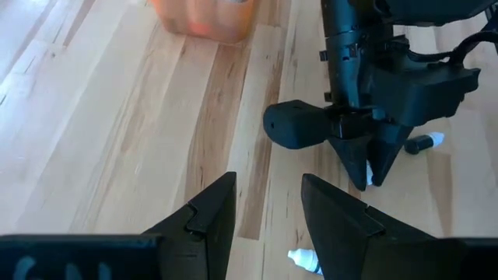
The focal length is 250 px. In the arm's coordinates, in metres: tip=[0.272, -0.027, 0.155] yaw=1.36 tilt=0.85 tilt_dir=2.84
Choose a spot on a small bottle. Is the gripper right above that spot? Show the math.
Small bottle: at (305, 257)
Where the gripper would land: (245, 237)
Error right in the picture: about 0.054 m
Error up in the picture: about -0.019 m
Picture right, in the arm's axes = (cos(yaw), sin(yaw)) = (cos(1.36), sin(1.36)) = (0.209, 0.978)
Picture up, in the arm's axes = (-sin(yaw), cos(yaw)) = (-0.978, 0.209)
Move = error right * picture right + error up * picture up = 0.054 * (0.209, 0.978) + (-0.019) * (-0.978, 0.209) = (0.030, 0.049) m
New position = tip + move = (0.272, -0.027) + (0.030, 0.049) = (0.302, 0.022) m
Length of the move = sqrt(0.030^2 + 0.049^2) = 0.057 m
Lined up (within 0.02 m)? 0.057 >= 0.02, so no
